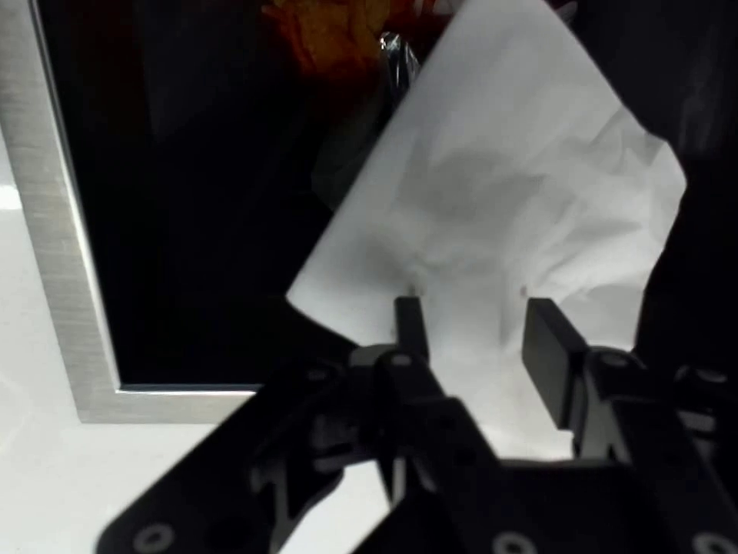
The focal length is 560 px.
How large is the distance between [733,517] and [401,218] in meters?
0.115

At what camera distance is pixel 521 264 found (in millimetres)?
177

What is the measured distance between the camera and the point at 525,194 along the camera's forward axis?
0.566 ft

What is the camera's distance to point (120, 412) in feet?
0.722

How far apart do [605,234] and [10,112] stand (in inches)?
7.30

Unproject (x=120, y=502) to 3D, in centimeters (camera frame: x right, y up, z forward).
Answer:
(-10.9, -9.9, 24.8)

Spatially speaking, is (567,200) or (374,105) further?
(374,105)

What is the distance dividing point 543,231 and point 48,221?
159 millimetres

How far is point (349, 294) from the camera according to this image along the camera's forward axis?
17.5cm

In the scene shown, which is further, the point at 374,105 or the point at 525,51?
the point at 374,105

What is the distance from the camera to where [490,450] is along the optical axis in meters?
0.090

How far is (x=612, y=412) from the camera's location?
0.342 feet

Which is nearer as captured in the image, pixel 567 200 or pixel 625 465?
pixel 625 465

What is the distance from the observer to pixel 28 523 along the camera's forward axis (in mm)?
252

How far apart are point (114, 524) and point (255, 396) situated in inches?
1.42

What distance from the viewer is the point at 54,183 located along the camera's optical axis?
17.8cm

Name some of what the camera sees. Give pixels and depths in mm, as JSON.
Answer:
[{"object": "white napkin", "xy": [511, 176], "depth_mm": 171}]

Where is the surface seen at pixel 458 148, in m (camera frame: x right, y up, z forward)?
(0.027, 0.038, 0.168)
